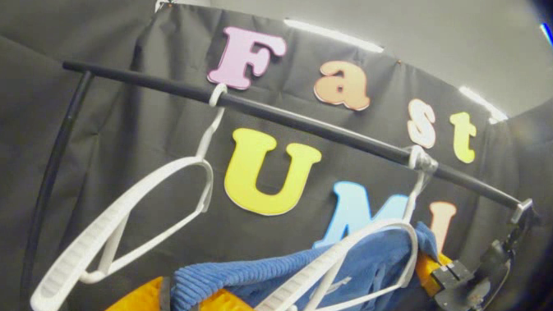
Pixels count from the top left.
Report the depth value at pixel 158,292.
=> 99 mm, roughly.
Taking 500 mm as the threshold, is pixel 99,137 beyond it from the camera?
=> yes
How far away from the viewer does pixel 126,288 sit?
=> That's 728 mm.
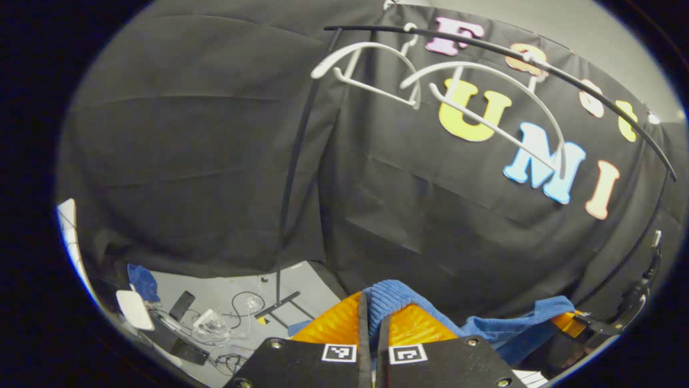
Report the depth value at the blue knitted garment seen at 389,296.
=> 117 mm, roughly.
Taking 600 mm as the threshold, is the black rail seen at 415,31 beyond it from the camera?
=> no
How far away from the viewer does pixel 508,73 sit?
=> That's 646 mm.
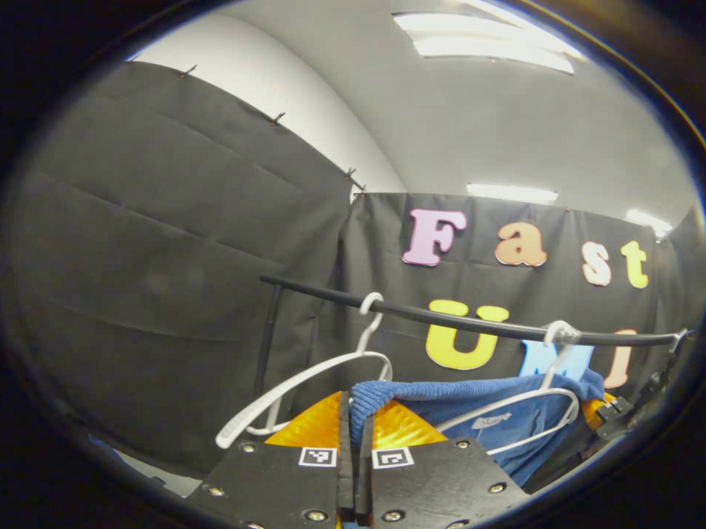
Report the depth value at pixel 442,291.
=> 964 mm, roughly.
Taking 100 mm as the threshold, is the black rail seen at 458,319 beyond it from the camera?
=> yes
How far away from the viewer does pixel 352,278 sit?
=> That's 1090 mm.
